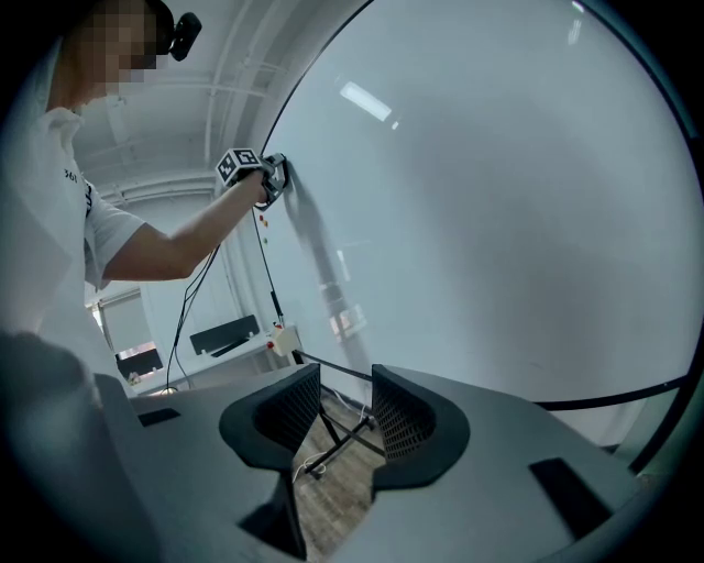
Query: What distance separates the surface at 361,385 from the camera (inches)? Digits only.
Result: 42.6
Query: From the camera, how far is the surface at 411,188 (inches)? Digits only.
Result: 8.8
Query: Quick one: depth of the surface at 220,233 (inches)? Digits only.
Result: 11.9
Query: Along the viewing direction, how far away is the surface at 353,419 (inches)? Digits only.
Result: 42.9
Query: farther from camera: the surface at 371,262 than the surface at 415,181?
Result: Yes
